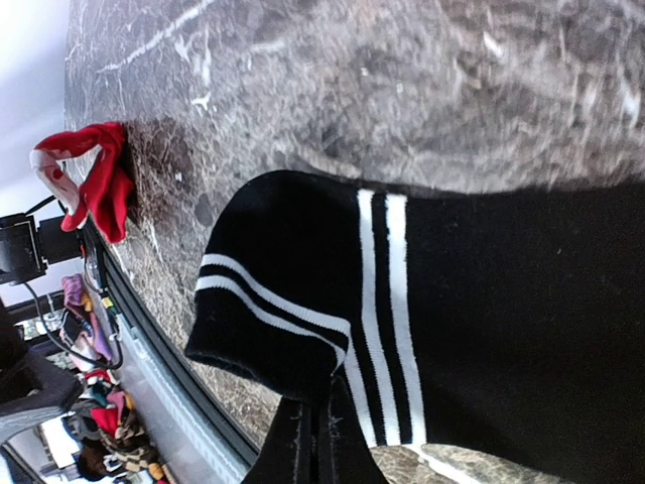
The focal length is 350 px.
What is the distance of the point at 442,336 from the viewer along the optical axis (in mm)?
79

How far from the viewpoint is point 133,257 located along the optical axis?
262 millimetres

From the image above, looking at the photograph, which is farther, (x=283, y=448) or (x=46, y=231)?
(x=46, y=231)

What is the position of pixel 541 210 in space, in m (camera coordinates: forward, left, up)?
(0.061, -0.048, 0.006)

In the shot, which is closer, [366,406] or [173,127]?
[366,406]

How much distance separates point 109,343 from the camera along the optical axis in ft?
1.624

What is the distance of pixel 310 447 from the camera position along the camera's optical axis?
0.069 metres

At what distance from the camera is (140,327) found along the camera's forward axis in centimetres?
30.6

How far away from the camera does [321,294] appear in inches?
3.66

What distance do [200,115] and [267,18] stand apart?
0.058 meters

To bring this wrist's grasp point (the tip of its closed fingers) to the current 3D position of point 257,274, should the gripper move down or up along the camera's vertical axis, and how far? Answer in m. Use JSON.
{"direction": "up", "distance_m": 0.043}

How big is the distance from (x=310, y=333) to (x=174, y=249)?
13.2 cm

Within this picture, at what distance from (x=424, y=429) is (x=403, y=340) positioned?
0.033m

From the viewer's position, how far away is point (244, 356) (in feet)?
0.256

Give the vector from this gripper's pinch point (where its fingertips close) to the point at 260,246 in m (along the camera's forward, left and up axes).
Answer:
(0.000, 0.015, 0.050)

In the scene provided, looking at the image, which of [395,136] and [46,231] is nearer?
[395,136]

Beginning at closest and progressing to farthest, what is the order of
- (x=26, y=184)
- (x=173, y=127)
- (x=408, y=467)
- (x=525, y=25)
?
(x=525, y=25), (x=408, y=467), (x=173, y=127), (x=26, y=184)

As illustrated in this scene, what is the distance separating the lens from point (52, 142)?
0.176 meters

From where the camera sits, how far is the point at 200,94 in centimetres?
13.9

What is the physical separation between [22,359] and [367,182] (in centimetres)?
16.8

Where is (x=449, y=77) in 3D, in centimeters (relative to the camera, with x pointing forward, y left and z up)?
(6.9, -3.1, 3.8)

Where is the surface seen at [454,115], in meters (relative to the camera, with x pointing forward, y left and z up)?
(0.071, -0.032, 0.029)

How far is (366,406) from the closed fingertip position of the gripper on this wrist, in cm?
1.6

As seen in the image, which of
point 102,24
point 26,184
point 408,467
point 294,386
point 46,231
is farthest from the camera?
point 26,184

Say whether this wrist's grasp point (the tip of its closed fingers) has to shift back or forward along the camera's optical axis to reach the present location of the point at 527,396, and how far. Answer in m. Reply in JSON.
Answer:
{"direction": "back", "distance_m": 0.028}

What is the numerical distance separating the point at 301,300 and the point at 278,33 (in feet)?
0.281
